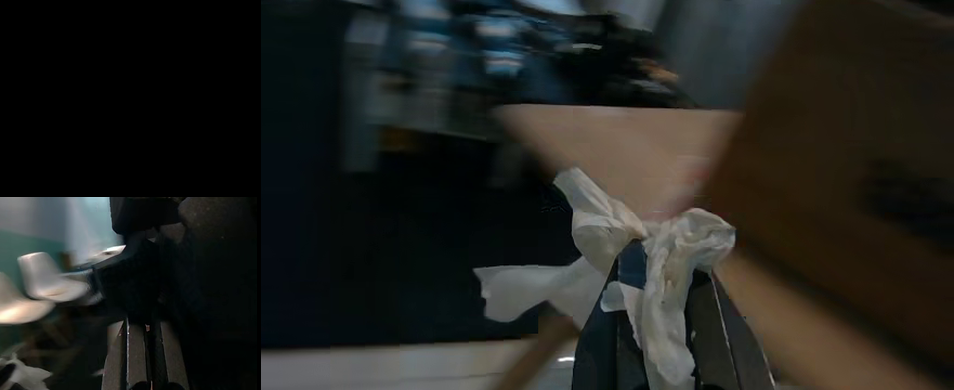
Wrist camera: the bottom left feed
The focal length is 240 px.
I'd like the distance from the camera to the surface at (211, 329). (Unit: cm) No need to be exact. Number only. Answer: 8
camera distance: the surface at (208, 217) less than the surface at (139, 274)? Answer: Yep
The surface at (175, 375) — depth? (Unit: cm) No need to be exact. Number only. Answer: 7
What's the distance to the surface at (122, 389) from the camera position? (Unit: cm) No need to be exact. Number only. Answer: 7
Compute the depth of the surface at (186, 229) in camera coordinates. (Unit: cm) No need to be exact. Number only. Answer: 6
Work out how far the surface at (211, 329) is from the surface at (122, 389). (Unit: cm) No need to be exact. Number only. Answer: 3
